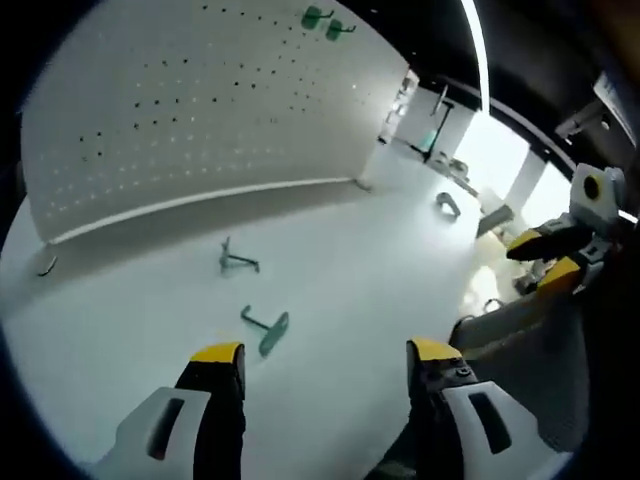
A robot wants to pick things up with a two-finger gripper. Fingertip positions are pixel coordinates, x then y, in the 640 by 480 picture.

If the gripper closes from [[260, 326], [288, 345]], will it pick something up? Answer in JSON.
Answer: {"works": true}

